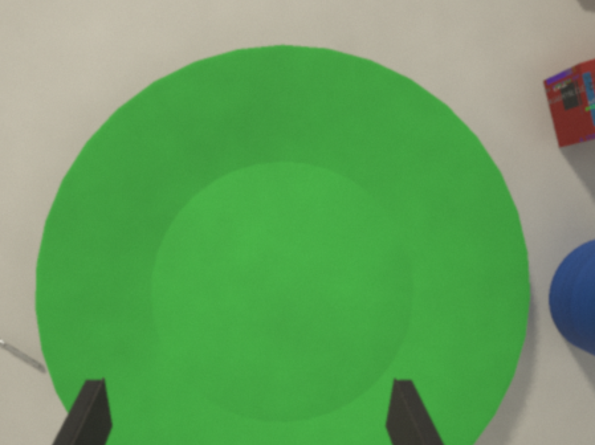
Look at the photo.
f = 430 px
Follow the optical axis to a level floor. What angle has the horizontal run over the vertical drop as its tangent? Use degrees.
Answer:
about 7°
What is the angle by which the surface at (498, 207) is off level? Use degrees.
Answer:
about 24°
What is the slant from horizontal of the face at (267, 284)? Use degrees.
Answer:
about 0°
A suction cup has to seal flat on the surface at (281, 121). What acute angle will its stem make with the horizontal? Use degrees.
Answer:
about 68°
